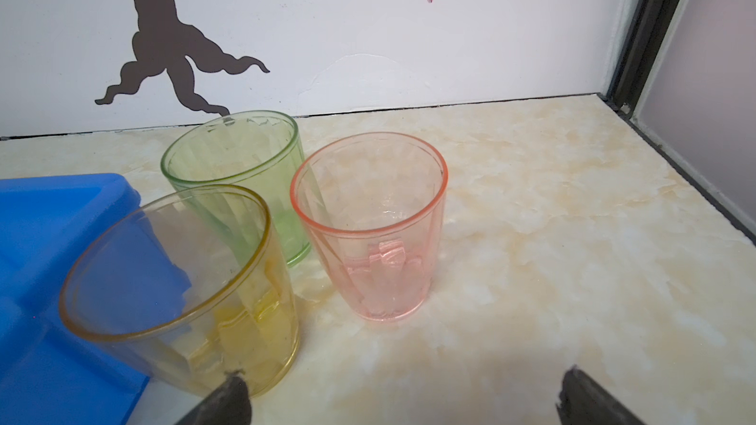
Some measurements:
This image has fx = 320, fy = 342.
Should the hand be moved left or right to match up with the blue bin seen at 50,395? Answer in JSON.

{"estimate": "left"}

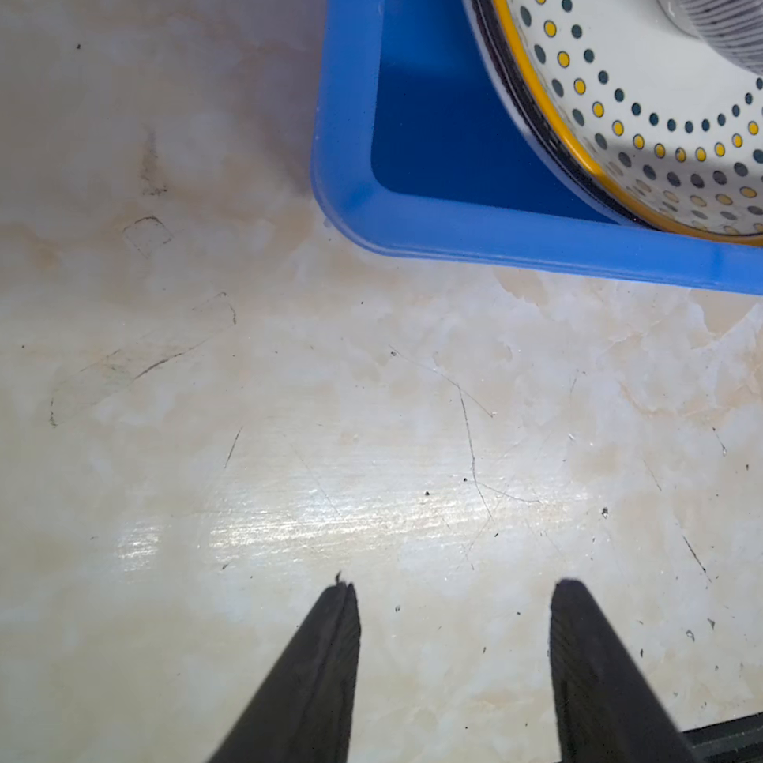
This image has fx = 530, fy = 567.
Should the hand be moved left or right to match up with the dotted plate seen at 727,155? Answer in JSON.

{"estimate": "right"}

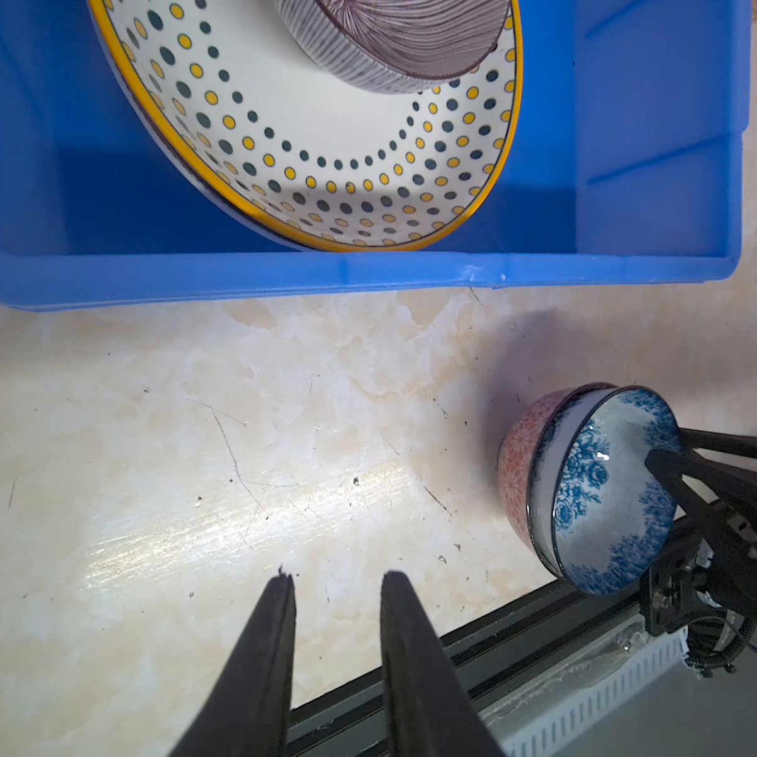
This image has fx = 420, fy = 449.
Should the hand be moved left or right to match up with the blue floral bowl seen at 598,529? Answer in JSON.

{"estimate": "right"}

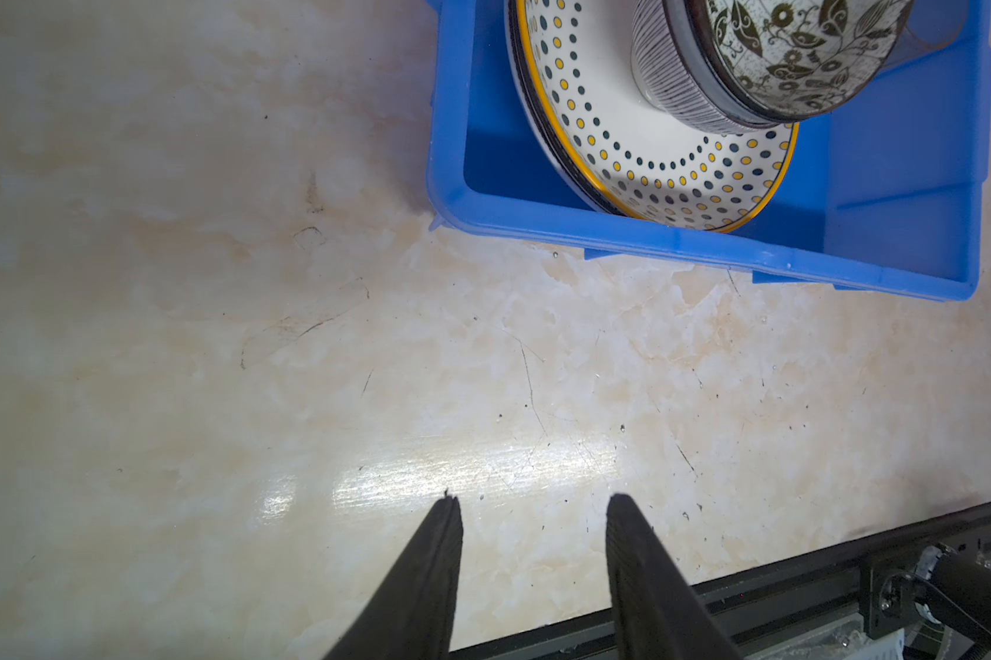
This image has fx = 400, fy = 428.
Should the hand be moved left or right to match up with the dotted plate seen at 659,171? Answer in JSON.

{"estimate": "right"}

